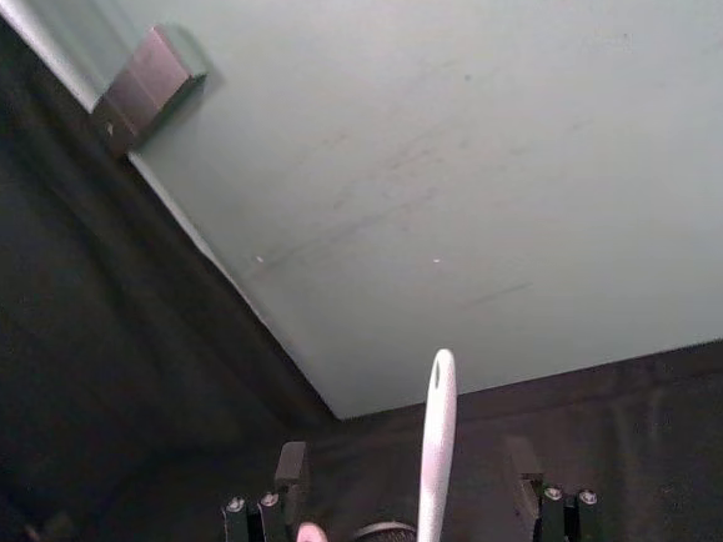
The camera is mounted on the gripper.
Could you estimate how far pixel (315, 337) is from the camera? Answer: Somewhere near 98.1 centimetres.
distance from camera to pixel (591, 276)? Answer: About 68.2 centimetres.
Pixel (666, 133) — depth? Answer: About 56.0 centimetres.
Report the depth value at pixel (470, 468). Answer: Maybe 38.3 centimetres.
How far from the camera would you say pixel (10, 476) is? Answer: Around 78.4 centimetres.
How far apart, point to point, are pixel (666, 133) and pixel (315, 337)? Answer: Straight line: 68.0 centimetres.
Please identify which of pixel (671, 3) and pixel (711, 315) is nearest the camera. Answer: Pixel (671, 3).
